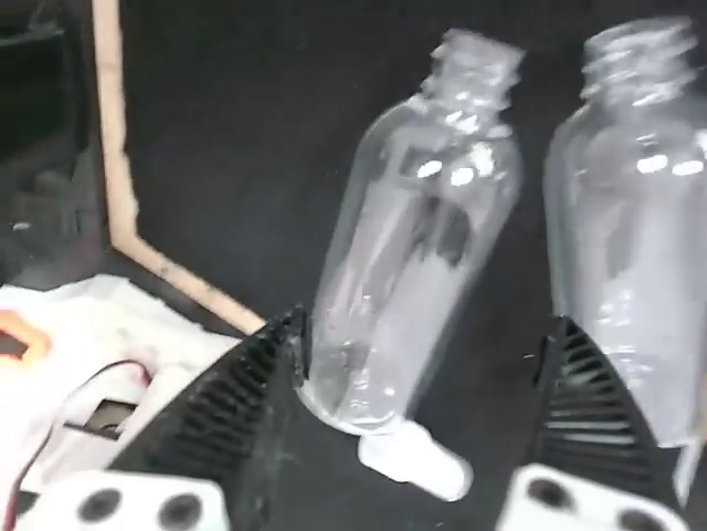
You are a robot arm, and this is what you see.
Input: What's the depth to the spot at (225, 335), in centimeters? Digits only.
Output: 18.5
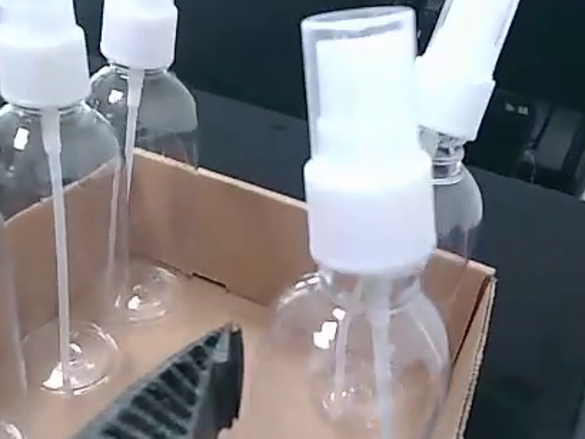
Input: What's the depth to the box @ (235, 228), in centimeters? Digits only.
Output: 25.2
